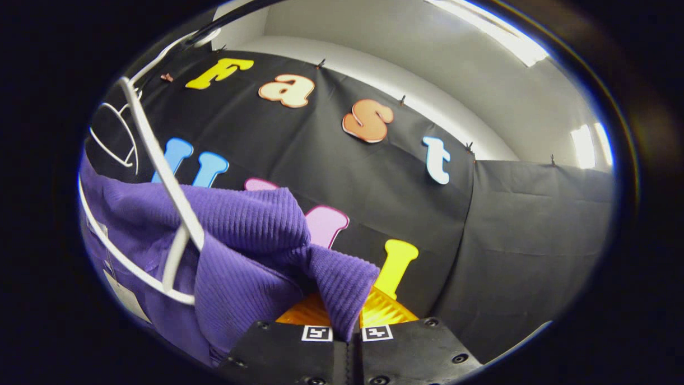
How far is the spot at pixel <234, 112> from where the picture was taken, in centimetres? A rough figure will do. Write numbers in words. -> Fifty-two centimetres
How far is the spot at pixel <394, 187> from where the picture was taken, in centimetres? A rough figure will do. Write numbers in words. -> Sixty-three centimetres
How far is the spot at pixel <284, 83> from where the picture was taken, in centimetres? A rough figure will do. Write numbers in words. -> Sixty-two centimetres
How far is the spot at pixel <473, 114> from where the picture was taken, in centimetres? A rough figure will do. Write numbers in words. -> One hundred fifty-five centimetres
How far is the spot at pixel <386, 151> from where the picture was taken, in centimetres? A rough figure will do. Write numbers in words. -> Sixty-eight centimetres
